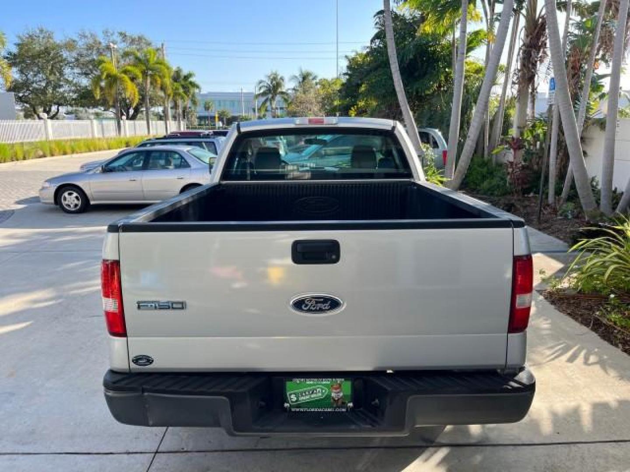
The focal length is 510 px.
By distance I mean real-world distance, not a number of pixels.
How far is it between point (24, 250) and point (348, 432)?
7390 mm

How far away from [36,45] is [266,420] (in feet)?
187

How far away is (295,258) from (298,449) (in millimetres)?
1456

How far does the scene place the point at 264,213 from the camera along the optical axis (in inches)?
168

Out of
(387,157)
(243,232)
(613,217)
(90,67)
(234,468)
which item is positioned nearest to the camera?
(243,232)

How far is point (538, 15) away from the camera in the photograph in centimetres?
1127

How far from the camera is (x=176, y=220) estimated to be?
10.8 feet

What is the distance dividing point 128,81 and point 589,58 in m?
36.2

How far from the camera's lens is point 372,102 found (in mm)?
22562

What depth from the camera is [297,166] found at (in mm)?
4695

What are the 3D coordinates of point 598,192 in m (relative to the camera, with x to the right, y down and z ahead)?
(5.32, -0.82, 9.47)

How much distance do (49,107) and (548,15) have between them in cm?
5601

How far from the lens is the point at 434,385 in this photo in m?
2.35

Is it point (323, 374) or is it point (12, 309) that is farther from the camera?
point (12, 309)

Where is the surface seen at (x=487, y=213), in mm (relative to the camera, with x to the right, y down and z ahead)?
(898, -117, 2629)

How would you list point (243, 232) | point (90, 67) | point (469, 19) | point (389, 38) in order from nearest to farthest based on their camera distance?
point (243, 232)
point (389, 38)
point (469, 19)
point (90, 67)

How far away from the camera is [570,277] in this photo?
588cm

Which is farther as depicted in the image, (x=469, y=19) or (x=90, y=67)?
(x=90, y=67)

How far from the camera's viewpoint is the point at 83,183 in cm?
1112

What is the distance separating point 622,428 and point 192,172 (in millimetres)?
9371

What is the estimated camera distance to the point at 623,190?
9172 mm

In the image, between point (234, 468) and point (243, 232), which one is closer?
point (243, 232)

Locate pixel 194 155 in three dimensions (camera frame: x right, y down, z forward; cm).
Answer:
(-268, -180, 1130)
